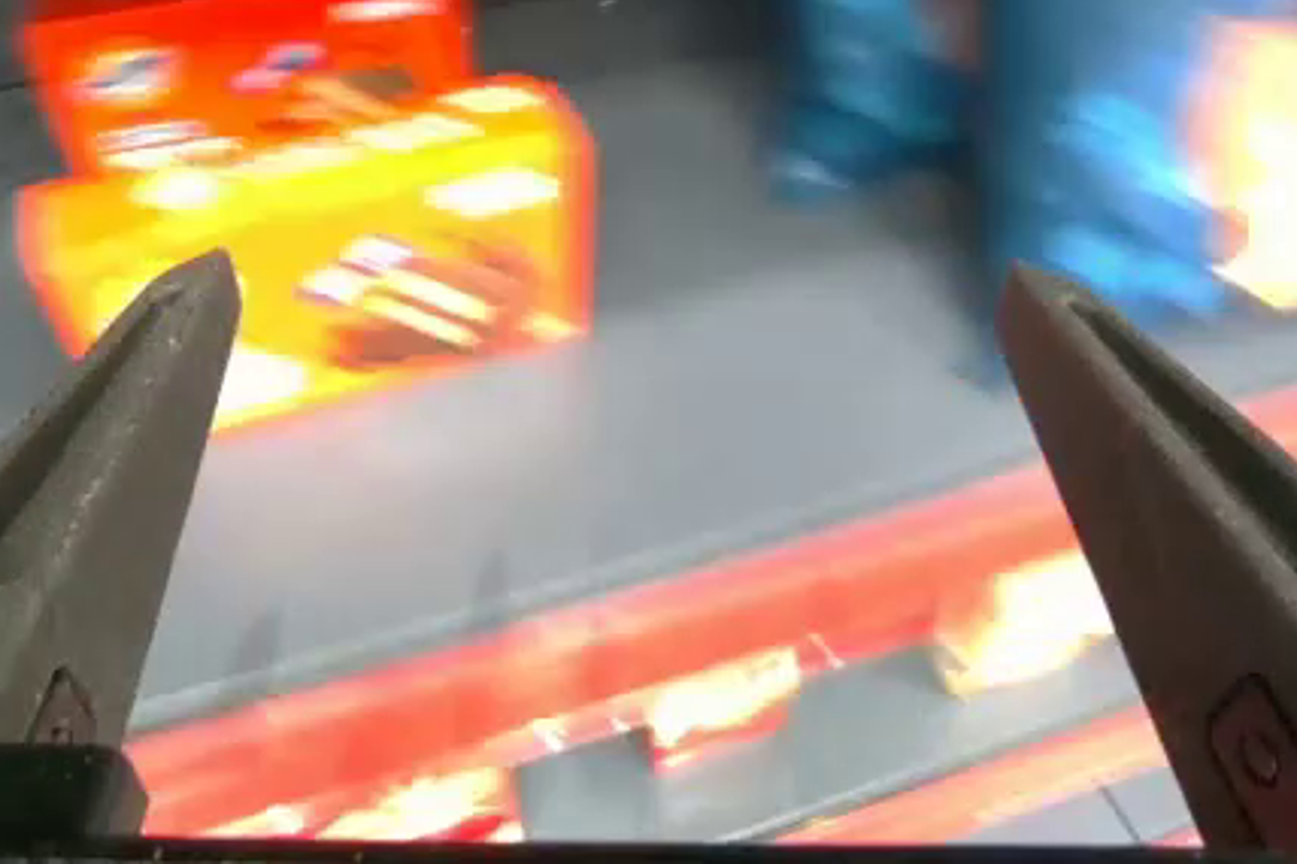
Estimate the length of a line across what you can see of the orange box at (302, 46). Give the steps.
Real size ≈ 18.4 cm
Edges: (34, 83), (467, 25)
Size in pixels = sqrt((467 - 34)^2 + (83 - 25)^2) = 437 px
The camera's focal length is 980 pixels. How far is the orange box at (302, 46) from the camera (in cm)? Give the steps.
Depth = focal length * real size / size in pixels = 980 * 18.4 / 437 = 41.3 cm
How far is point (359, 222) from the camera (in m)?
0.33
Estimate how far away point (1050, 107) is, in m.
0.35
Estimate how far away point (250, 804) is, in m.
0.29
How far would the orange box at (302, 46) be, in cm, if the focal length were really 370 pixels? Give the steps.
Depth = focal length * real size / size in pixels = 370 * 18.4 / 437 = 15.6 cm
